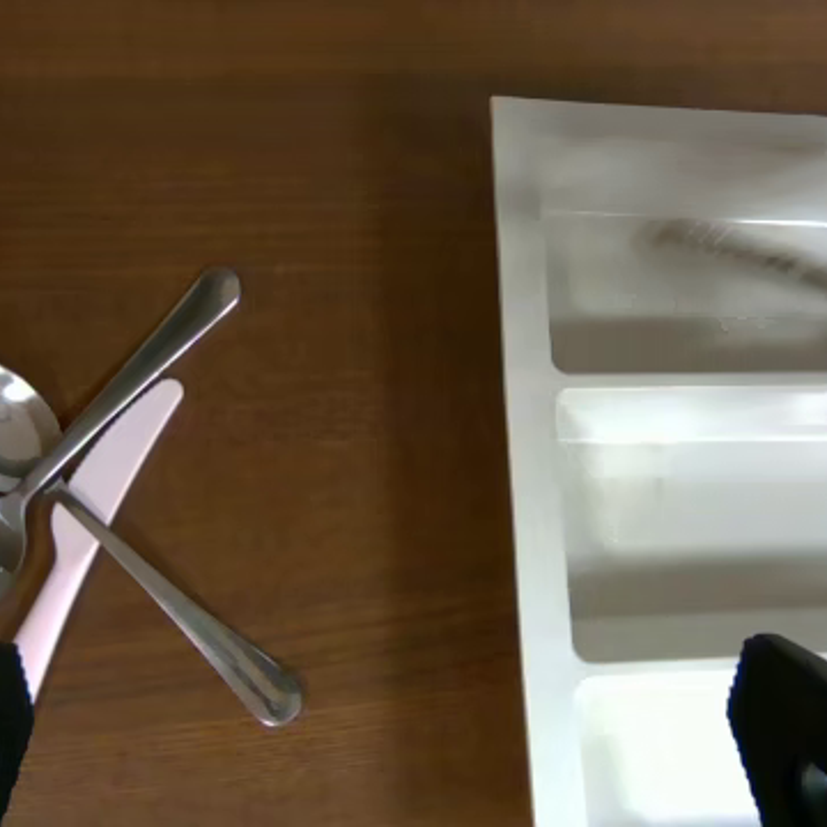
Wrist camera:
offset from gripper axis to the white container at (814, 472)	right 18.9 cm / down 9.4 cm
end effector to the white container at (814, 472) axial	21.3 cm
